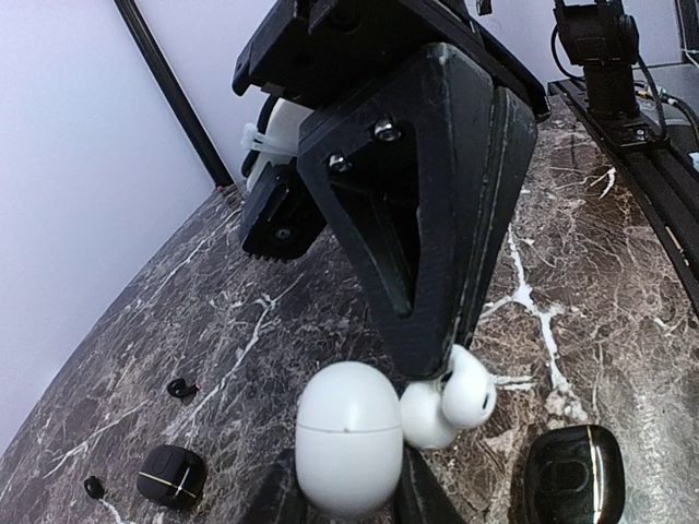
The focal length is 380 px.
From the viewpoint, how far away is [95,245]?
55.5cm

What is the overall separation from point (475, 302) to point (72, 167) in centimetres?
68.8

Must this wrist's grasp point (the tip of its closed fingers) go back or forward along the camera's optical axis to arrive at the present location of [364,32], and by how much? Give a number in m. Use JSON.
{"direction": "back", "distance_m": 0.018}

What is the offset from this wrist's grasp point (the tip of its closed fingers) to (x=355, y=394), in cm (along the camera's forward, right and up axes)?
(-1.7, 0.1, 2.7)

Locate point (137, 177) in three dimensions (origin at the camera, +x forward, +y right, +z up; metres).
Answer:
(0.650, -0.400, 0.170)

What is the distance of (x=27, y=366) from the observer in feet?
1.352

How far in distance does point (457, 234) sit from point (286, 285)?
29.0 centimetres

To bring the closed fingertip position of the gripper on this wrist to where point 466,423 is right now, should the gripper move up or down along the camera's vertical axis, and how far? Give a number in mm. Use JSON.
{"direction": "up", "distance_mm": 20}

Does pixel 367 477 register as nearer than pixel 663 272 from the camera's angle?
Yes

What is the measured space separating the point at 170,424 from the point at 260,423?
92 millimetres

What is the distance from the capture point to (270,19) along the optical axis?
9.0 centimetres

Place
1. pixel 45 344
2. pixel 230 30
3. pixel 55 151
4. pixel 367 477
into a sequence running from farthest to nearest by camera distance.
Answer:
pixel 230 30 > pixel 55 151 > pixel 45 344 > pixel 367 477

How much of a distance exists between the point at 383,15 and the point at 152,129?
0.778 meters

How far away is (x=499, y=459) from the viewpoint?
0.504 feet

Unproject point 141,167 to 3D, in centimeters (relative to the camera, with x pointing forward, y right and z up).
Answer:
(66.1, -39.8, 19.3)

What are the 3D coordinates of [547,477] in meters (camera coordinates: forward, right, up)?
(0.118, 0.084, -0.086)

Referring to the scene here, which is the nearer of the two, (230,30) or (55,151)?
(55,151)

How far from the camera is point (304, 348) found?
277 mm

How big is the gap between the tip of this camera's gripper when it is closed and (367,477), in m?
0.029

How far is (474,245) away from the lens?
8.5 cm

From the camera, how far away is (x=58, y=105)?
0.494m

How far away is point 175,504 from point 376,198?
21.9 cm

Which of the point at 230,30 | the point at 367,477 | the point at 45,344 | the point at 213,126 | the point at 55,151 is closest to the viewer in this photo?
the point at 367,477

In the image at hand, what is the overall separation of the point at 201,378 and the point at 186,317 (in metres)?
0.117

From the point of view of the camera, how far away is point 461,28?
0.080 m

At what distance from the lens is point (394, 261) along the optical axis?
0.105 m

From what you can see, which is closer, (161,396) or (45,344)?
(161,396)
